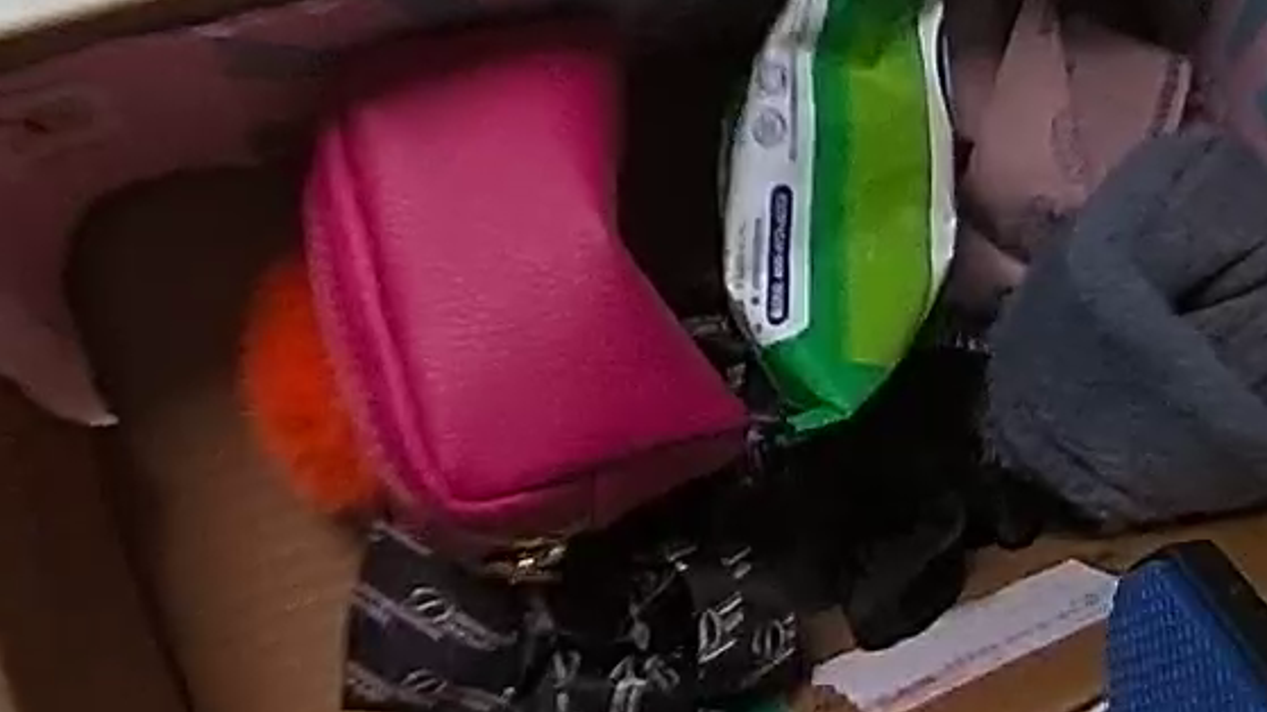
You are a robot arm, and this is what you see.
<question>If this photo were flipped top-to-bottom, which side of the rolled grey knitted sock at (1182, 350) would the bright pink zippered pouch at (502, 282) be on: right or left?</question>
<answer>Left</answer>
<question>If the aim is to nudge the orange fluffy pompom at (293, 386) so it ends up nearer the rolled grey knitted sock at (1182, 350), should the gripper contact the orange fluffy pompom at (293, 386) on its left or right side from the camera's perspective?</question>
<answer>Left</answer>
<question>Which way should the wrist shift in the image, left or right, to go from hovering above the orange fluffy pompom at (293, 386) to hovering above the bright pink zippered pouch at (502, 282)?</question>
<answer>Right</answer>
